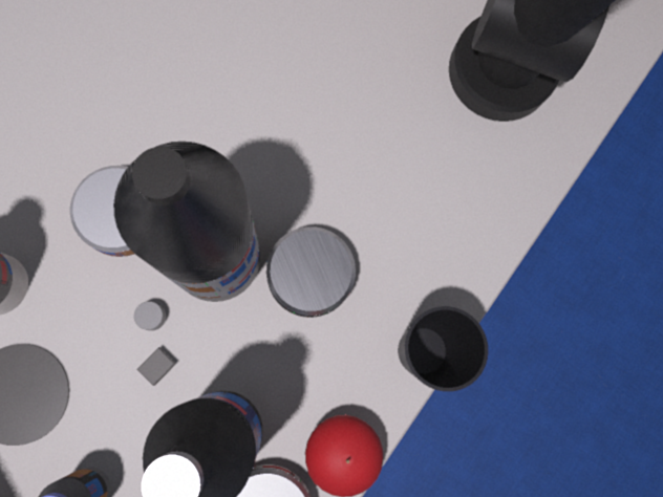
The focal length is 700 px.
| lens-to-bottle located at <189, 219> distance | 16.5 inches |
| camera depth of the coaster located at <18, 394> | 25.7 inches |
| how much farther pixel <632, 78> is than pixel <312, 438> | 4.9 inches |
| farther-by pixel <397, 458> vs pixel <364, 488> | 28.7 inches |
| camera-to-pixel <20, 279> distance | 25.8 inches |
| distance between pixel <279, 149> and the coaster located at <18, 394> | 13.5 inches |
